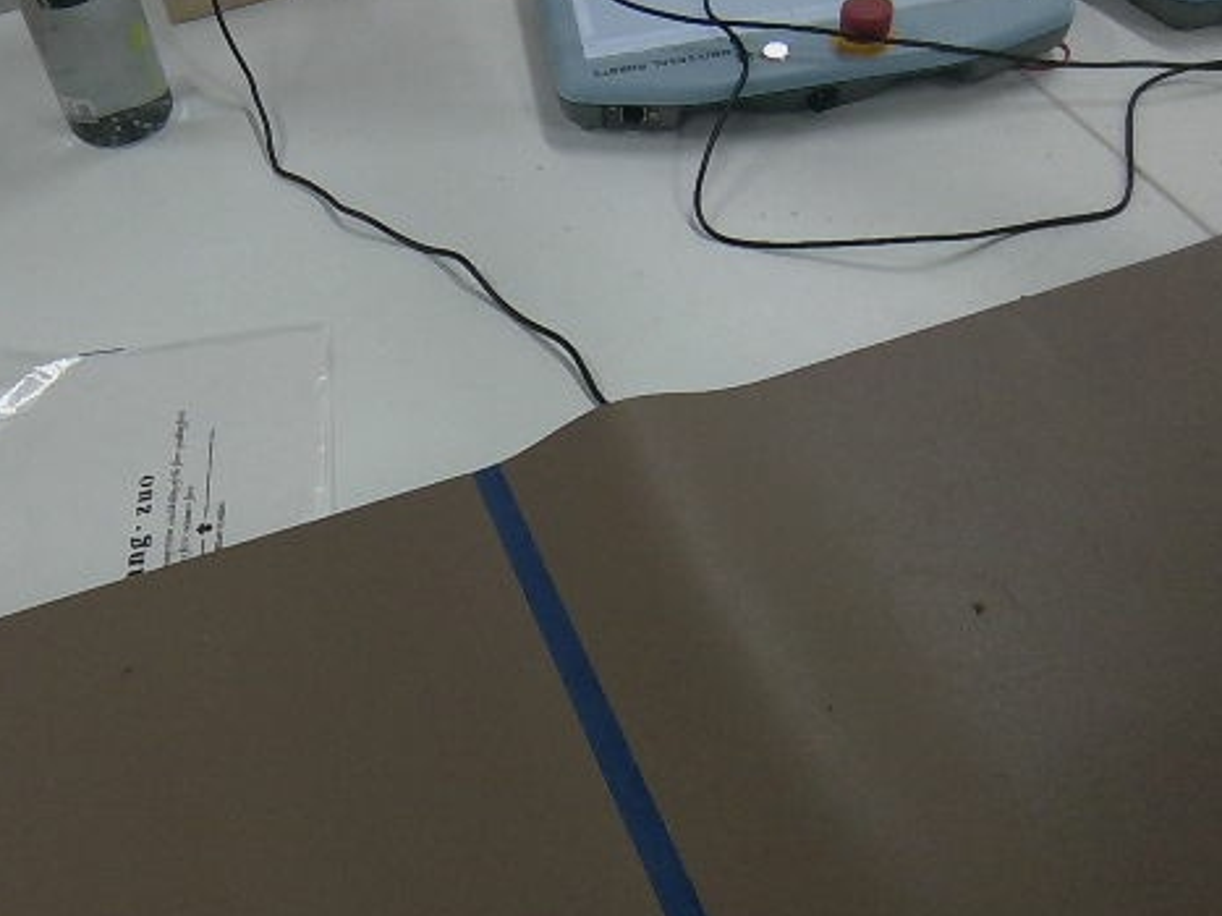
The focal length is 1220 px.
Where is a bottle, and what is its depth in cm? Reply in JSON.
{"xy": [90, 27], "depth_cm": 71.5}
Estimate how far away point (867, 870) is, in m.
0.32
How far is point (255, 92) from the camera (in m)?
0.78
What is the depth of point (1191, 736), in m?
0.33
